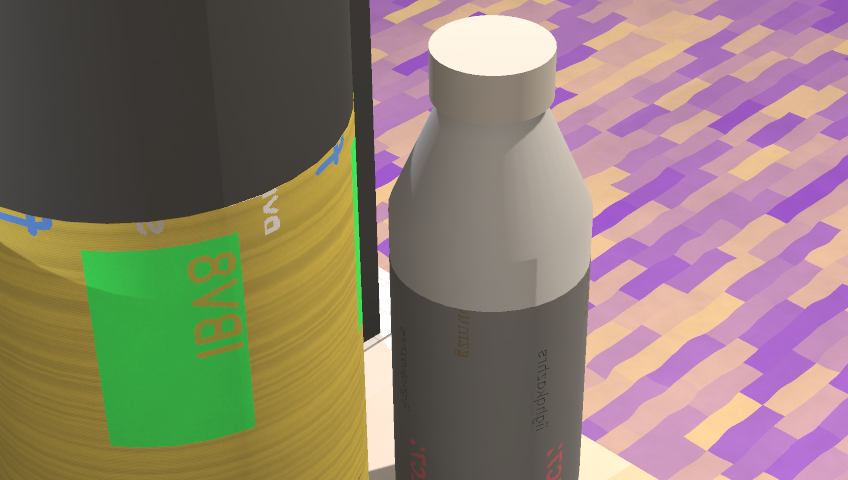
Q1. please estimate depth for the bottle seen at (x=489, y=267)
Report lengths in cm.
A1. The depth of the bottle seen at (x=489, y=267) is 40.4 centimetres.

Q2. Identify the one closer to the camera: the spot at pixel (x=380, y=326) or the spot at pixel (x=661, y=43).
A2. Comparing how far the spot at pixel (x=380, y=326) and the spot at pixel (x=661, y=43) are from the camera, the nearer is the spot at pixel (x=380, y=326).

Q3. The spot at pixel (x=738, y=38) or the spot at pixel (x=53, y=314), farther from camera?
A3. Of the spot at pixel (x=738, y=38) and the spot at pixel (x=53, y=314), the one with the larger depth is the spot at pixel (x=738, y=38).

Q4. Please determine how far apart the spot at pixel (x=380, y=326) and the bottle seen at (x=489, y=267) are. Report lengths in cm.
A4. The 3D distance between the spot at pixel (x=380, y=326) and the bottle seen at (x=489, y=267) comes to 14.9 centimetres.

